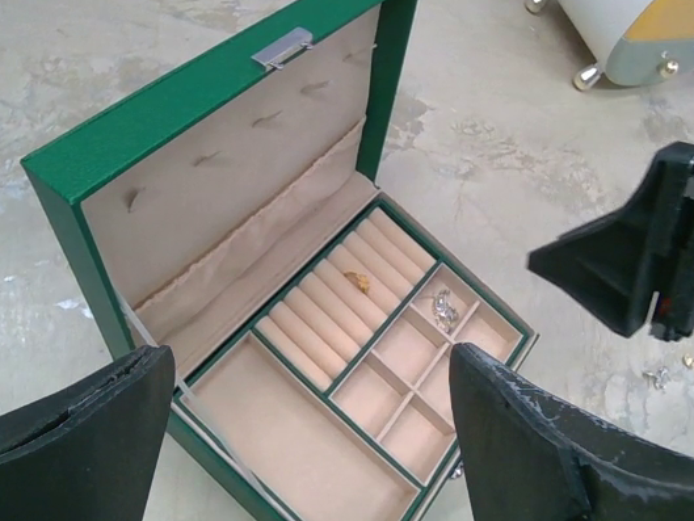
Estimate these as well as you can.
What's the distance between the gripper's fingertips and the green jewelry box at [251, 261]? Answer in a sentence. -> The green jewelry box at [251, 261] is located 224 millimeters from the end effector's fingertips.
